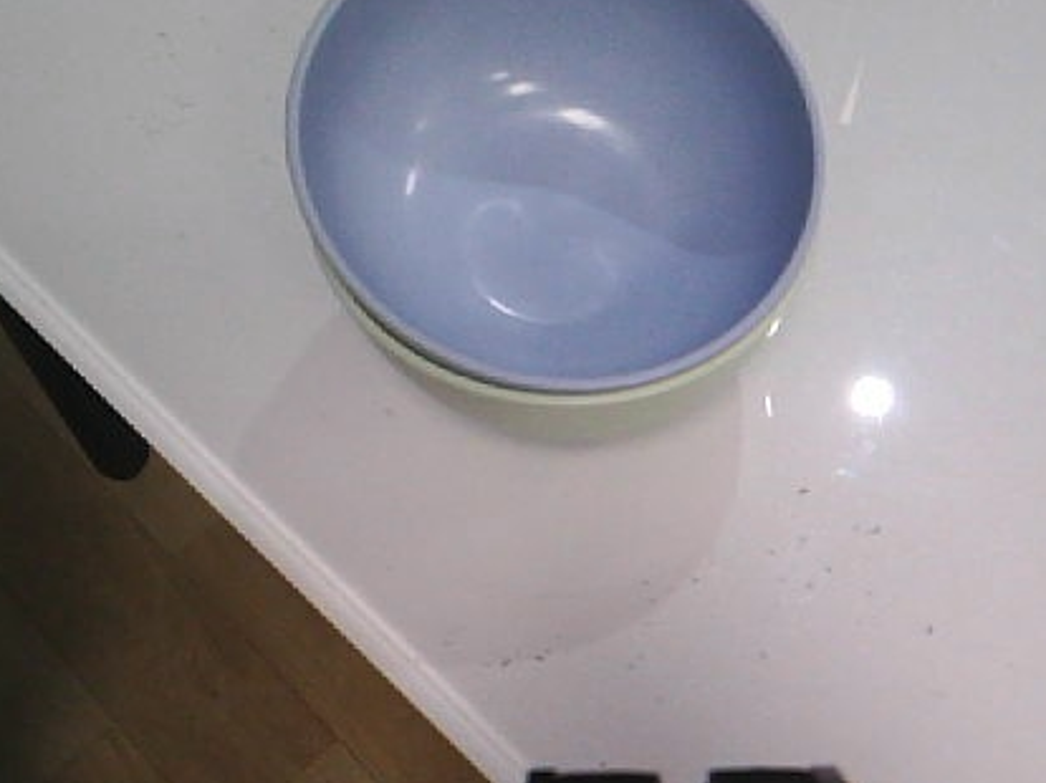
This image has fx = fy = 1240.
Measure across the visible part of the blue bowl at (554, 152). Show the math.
Real span ≈ 13.1 cm
Edges: (294, 174), (817, 174)
Apparent span = 817 − 294 = 523 px
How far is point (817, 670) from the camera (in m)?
0.34
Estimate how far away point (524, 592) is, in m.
0.34
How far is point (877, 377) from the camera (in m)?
0.38
